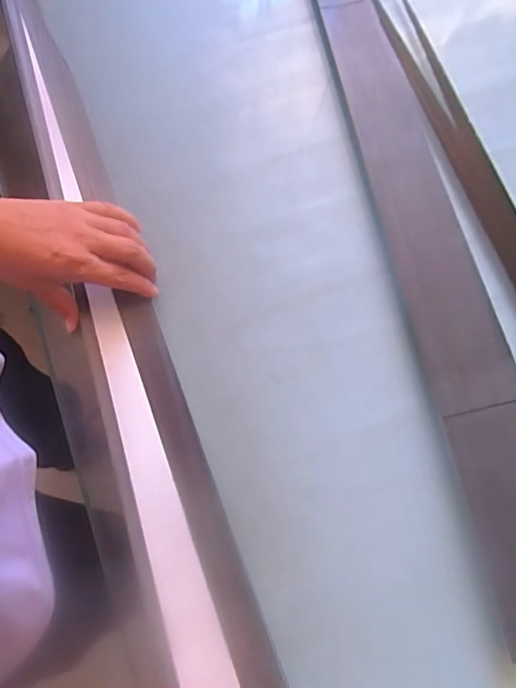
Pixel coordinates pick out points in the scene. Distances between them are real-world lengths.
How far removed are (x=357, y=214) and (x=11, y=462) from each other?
38.4 cm

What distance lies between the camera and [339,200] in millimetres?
521

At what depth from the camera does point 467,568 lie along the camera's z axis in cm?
46.3

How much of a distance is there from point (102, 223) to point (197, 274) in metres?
0.10

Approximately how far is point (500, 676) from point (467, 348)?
0.28 m

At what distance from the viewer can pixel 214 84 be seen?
1.725 ft

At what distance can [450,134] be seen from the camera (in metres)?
0.54

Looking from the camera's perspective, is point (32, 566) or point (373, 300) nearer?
point (32, 566)

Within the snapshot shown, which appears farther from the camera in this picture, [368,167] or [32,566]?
[368,167]

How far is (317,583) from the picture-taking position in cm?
46.6

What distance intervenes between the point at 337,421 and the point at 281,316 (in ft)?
0.36

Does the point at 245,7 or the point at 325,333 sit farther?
the point at 245,7

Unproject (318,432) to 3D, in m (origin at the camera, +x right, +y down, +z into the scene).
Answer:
(0.055, 0.080, 0.477)

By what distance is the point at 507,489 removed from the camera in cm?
47.1

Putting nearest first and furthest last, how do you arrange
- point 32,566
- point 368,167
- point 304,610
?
point 32,566 < point 304,610 < point 368,167

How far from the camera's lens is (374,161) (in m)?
0.51

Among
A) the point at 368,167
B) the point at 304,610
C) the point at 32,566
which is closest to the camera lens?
the point at 32,566

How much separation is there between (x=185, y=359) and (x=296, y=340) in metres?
0.10

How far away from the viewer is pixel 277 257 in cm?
50.4

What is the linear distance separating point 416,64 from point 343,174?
5.64 inches

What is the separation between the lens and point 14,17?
1.661 feet

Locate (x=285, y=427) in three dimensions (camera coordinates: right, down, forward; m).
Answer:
(0.025, 0.076, 0.477)

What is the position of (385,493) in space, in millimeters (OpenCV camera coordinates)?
(113, 133, 472)
